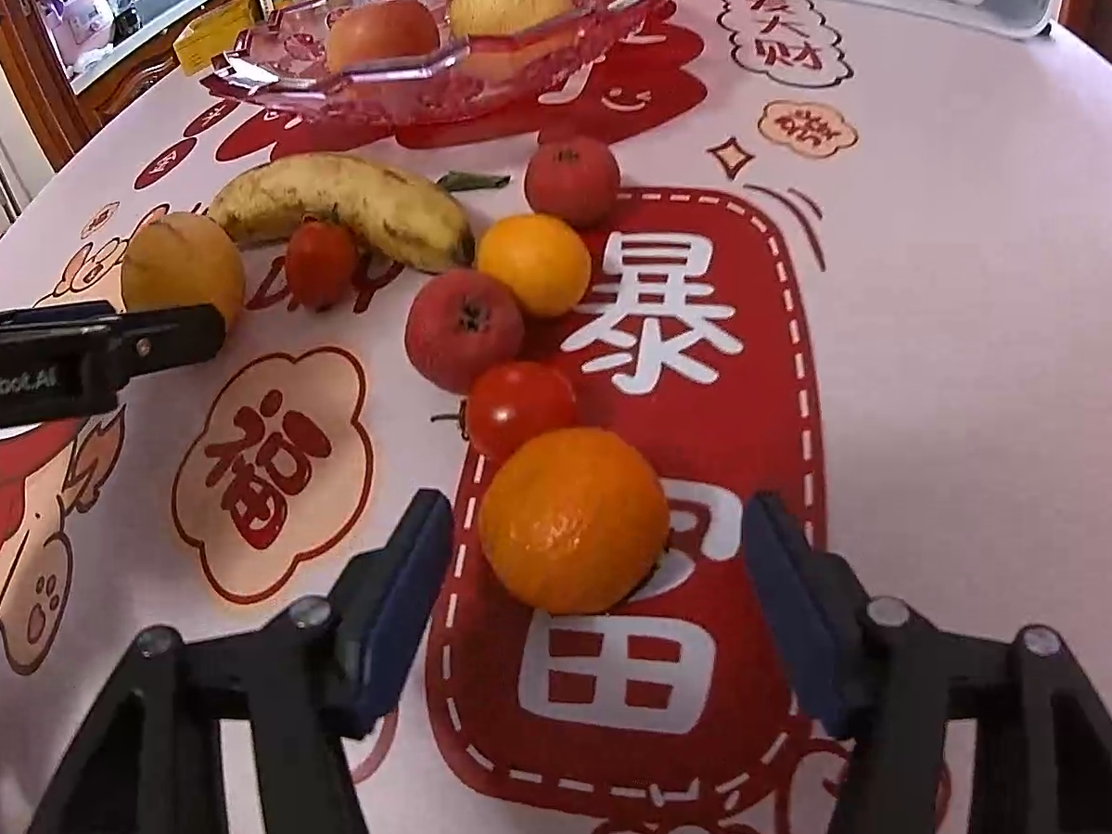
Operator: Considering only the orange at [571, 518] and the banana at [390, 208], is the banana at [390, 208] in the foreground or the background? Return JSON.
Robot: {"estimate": "the background"}
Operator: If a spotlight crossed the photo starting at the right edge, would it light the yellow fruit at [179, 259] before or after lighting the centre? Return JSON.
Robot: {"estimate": "after"}
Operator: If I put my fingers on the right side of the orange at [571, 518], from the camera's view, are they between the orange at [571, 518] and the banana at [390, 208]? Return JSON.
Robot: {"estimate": "no"}
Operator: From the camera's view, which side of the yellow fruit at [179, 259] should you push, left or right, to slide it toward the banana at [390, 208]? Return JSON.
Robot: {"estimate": "left"}
